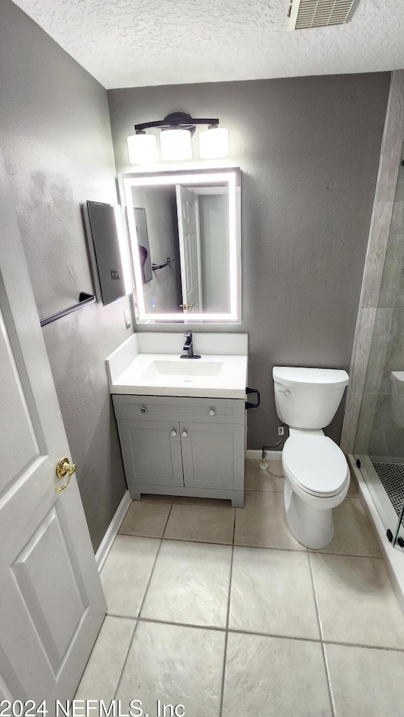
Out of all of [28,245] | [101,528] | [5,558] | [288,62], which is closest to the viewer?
[5,558]

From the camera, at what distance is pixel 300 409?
199cm

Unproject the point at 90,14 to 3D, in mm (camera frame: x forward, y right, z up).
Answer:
(1088, -368, 1138)

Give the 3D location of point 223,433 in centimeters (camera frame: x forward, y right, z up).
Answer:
(181, 12, -40)

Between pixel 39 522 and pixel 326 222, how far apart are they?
6.07 ft

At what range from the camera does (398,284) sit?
184cm

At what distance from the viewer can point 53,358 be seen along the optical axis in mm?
1283

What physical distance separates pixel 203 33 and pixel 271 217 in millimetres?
836

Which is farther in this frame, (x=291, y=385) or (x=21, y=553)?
(x=291, y=385)

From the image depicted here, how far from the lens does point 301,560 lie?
1714 mm

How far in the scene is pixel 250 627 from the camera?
146cm

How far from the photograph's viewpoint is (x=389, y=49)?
1.35 metres

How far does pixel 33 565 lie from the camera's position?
99cm

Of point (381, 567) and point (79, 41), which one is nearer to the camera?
point (79, 41)

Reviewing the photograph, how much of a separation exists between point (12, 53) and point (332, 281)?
167 centimetres

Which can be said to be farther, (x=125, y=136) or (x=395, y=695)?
(x=125, y=136)

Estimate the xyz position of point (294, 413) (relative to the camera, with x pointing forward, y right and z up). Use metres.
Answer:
(2.02, 0.55, -0.32)

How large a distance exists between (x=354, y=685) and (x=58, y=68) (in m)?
2.55

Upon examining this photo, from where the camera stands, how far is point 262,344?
2094mm

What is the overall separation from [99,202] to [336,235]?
125 centimetres

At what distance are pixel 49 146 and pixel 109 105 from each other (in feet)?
2.39

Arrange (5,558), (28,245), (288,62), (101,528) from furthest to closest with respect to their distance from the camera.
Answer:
(101,528) → (288,62) → (28,245) → (5,558)

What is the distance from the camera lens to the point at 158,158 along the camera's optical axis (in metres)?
1.80
